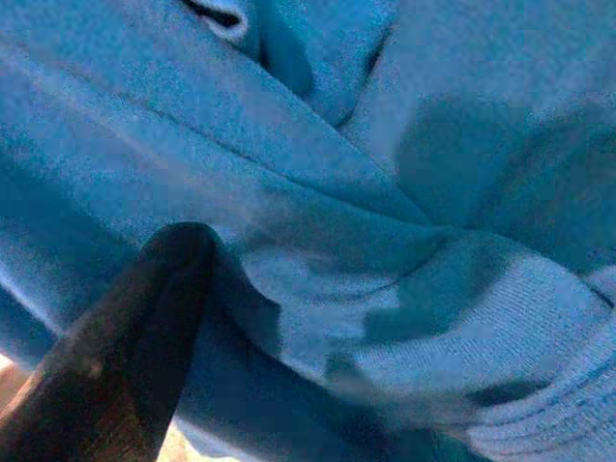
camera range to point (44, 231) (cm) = 8.4
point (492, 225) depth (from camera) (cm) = 8.4
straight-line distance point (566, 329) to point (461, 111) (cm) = 4.5
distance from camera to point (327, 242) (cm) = 8.0
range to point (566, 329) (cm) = 7.2
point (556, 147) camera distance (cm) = 7.4
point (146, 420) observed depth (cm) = 6.7
